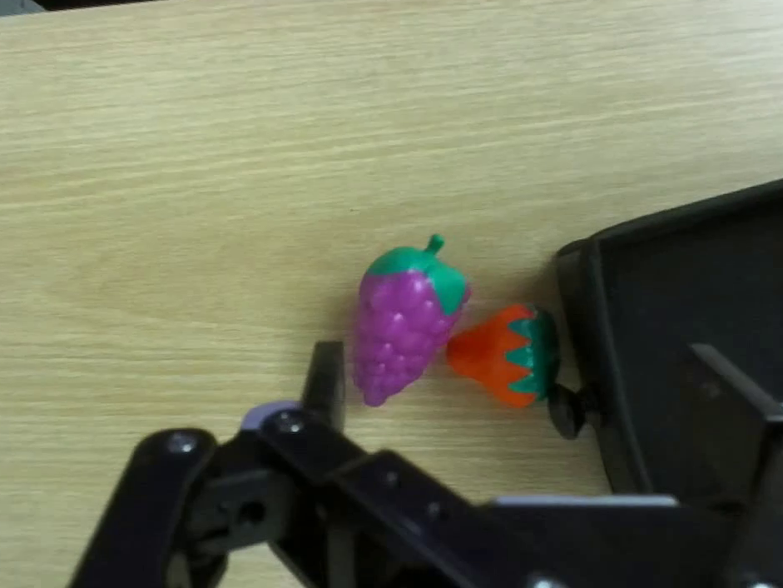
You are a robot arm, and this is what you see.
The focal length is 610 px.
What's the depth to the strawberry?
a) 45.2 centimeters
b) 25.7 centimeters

b) 25.7 centimeters

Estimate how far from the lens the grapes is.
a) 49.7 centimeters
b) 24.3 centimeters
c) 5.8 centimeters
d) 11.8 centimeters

b) 24.3 centimeters

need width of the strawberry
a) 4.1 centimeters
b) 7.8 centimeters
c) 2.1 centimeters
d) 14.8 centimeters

a) 4.1 centimeters

